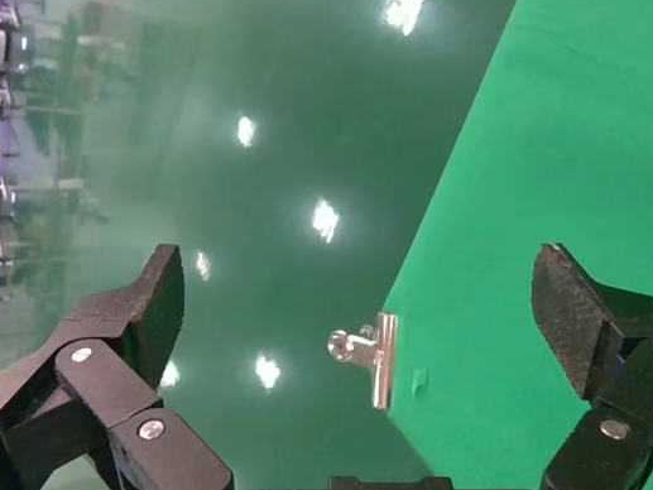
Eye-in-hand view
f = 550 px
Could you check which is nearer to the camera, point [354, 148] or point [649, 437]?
point [649, 437]
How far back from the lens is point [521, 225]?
about 0.337 metres
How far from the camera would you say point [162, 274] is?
about 0.138 metres
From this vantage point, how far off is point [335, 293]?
about 0.489 metres
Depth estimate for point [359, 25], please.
about 0.444 metres
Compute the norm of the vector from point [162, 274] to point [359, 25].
about 0.365 metres
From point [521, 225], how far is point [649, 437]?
about 0.266 metres
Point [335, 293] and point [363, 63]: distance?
about 0.197 metres
